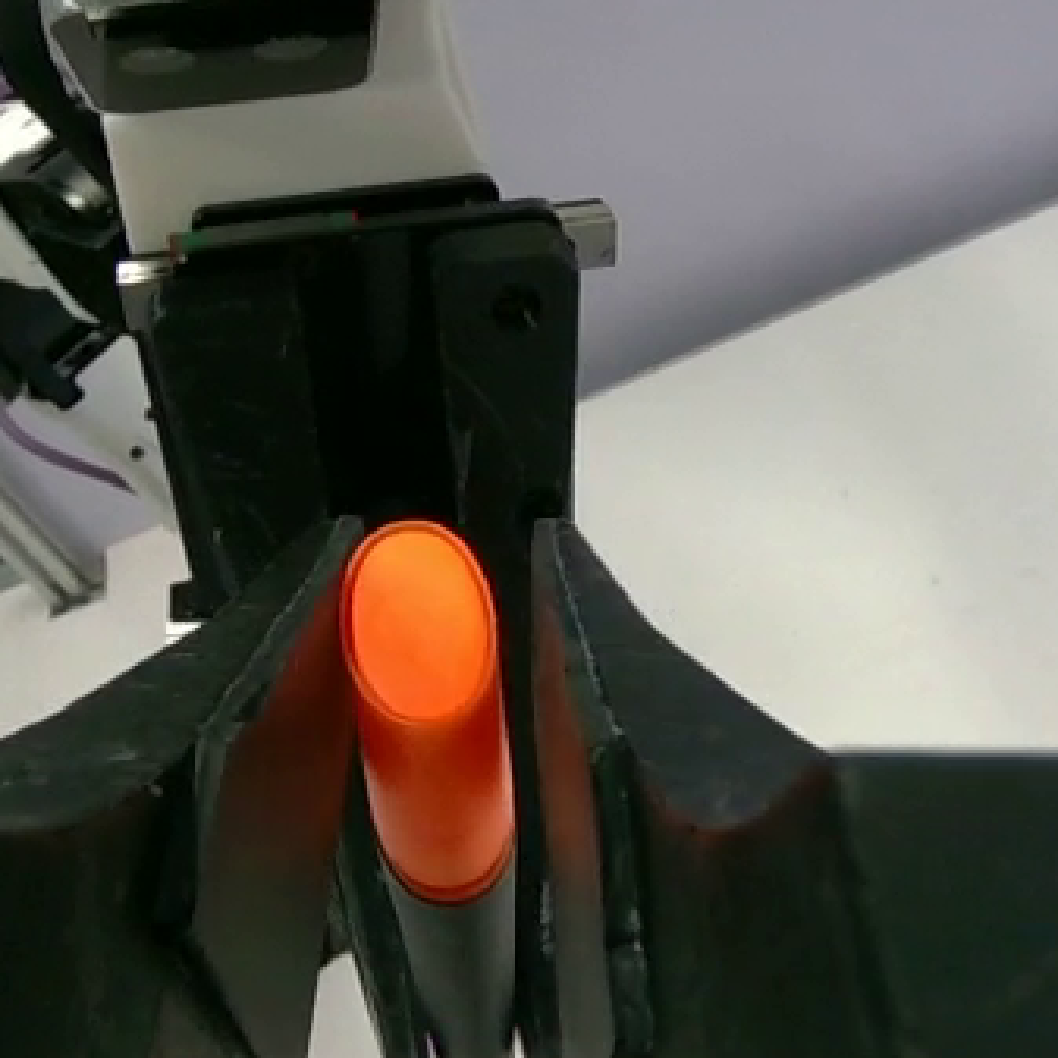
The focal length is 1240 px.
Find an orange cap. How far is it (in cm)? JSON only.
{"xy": [419, 629], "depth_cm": 12.3}
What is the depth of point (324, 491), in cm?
18.8
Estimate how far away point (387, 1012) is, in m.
0.18
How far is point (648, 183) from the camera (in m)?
0.89
